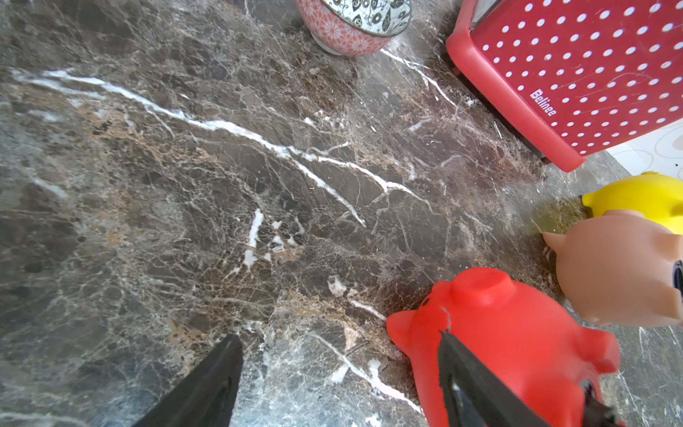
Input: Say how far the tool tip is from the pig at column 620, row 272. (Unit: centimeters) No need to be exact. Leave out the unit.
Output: 33
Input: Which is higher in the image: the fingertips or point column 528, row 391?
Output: the fingertips
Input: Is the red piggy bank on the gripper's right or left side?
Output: right
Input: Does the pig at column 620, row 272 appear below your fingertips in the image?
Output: no
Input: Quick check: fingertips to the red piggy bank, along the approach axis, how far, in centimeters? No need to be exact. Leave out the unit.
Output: 3
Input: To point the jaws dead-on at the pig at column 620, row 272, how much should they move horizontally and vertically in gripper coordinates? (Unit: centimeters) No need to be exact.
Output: right: 29, then down: 7
